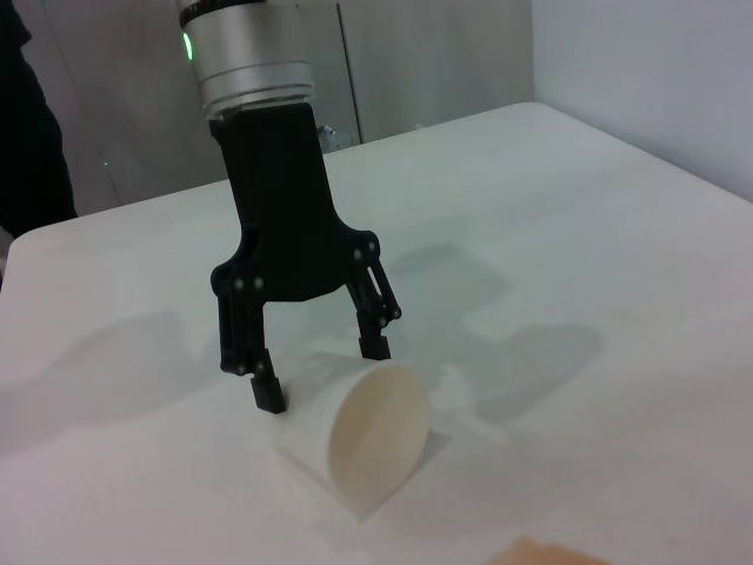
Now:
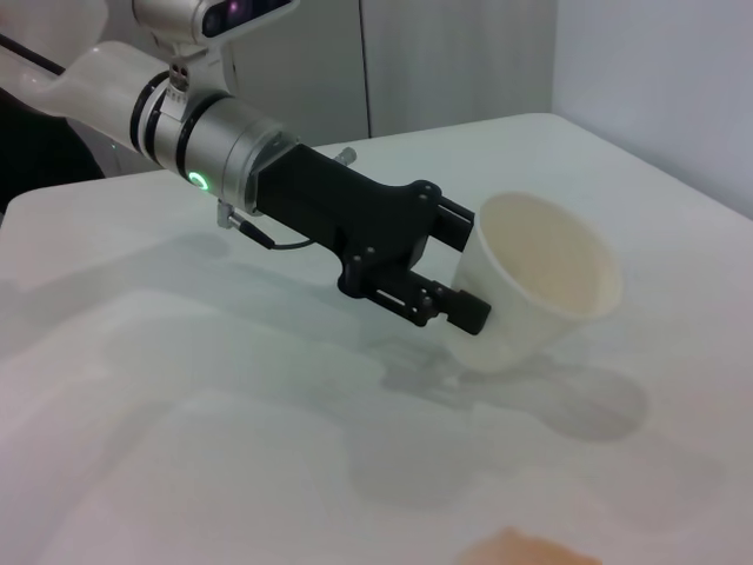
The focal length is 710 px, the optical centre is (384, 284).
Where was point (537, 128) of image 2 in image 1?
[524, 119]
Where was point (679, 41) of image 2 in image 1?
[656, 24]
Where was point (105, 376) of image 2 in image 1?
[124, 418]
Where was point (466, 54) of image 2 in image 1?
[447, 46]
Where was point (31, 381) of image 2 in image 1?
[53, 430]
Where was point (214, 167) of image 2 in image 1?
moved
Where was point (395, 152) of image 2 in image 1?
[386, 158]
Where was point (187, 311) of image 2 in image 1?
[197, 343]
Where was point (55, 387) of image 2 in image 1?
[77, 434]
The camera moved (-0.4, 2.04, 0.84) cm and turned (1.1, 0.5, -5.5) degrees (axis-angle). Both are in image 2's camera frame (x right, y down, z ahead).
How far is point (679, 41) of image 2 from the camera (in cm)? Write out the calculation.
Same point in image 1: (656, 24)
Lens distortion: small
Without the rotation = (656, 24) rotated by (-1.1, -0.5, 5.5) degrees = (670, 67)
Disparity in y = 67 - 41 = 26 px
Pixels from centre = 67 - 284 = -217 px
Depth = (focal length · move down - pixels from centre · move ahead) / disparity = (710 · 2.04 - (-217) · 0.84) / 26 = (1448.4 - (-182.28)) / 26 = 1630.68 / 26 = 62.7 cm
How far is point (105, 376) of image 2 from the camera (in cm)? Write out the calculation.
Same point in image 1: (124, 418)
Lens distortion: small
Without the rotation = (124, 418) rotated by (-1.1, -0.5, 5.5) degrees = (104, 407)
Disparity in y = 407 - 376 = 31 px
Pixels from centre = 407 - 284 = 123 px
Depth = (focal length · move down - pixels from centre · move ahead) / disparity = (710 · 2.04 - 123 · 0.84) / 31 = (1448.4 - 103.32) / 31 = 1345.08 / 31 = 43.4 cm
